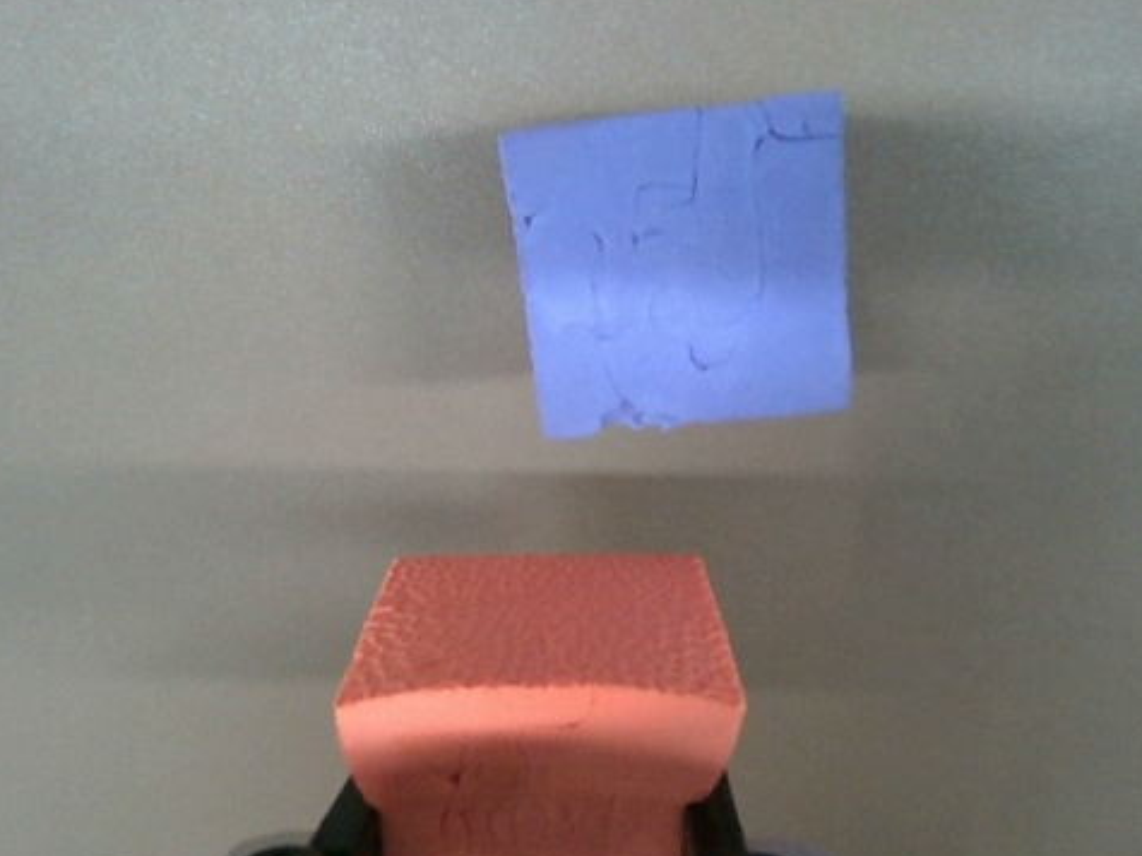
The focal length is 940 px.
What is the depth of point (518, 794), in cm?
13.6
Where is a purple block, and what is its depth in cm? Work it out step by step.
Pixel: (676, 232)
Endpoints: (524, 288), (844, 248)
Size in pixels = √((844 − 524)² + (288 − 248)²) = 322 px
Physical size ≈ 6.0 cm
Distance = focal length × physical size ÷ size in pixels = 940 × 6.0 ÷ 322 = 17.5 cm
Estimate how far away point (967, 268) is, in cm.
23.3
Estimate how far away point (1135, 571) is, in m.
0.261
